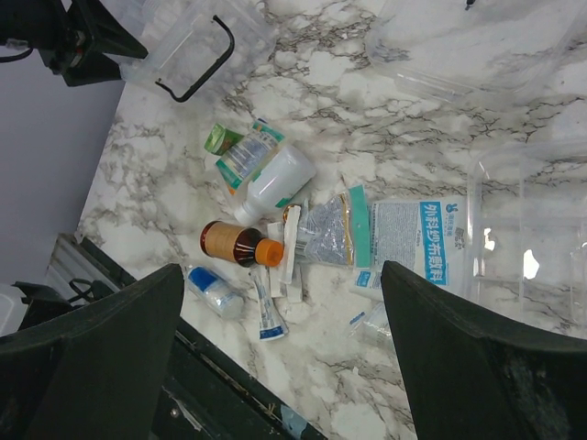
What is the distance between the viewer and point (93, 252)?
656 millimetres

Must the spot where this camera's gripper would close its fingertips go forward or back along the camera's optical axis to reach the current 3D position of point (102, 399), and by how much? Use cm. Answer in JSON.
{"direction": "back", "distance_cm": 6.3}

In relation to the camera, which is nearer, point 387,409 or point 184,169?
point 387,409

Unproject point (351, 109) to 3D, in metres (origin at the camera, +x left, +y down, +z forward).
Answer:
(-0.060, -0.121, 0.387)

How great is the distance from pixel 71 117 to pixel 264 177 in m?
0.518

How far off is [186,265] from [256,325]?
14.8 centimetres

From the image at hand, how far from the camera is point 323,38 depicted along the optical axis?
0.426 meters

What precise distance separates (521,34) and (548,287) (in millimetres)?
212

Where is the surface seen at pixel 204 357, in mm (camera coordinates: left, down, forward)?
(118, 174, 462)

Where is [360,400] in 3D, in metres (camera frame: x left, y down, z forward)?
(-0.060, 0.165, 0.332)

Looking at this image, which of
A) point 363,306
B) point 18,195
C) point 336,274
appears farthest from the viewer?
point 18,195

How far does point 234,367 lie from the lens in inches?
16.83

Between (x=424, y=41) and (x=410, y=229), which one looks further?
(x=424, y=41)

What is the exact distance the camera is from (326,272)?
37.3 cm

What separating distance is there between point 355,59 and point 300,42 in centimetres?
8.9

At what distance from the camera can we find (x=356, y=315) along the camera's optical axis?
348 mm

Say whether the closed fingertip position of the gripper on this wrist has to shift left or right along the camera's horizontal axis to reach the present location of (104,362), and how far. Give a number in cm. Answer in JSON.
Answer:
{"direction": "left", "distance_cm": 4.1}

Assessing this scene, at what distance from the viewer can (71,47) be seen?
0.404 m

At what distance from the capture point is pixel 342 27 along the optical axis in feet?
1.351

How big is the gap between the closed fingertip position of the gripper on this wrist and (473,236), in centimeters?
20.9

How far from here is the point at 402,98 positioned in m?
0.356

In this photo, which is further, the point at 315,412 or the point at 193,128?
the point at 193,128

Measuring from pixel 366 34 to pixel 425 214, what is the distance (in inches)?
8.61

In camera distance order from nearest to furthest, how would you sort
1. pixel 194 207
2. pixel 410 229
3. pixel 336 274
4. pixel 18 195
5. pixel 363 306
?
pixel 410 229 < pixel 363 306 < pixel 336 274 < pixel 194 207 < pixel 18 195

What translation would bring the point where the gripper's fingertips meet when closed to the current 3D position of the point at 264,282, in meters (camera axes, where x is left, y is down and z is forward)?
(0.029, 0.048, 0.252)

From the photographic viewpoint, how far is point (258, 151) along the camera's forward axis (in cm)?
39.6

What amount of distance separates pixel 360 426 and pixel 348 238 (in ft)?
0.568
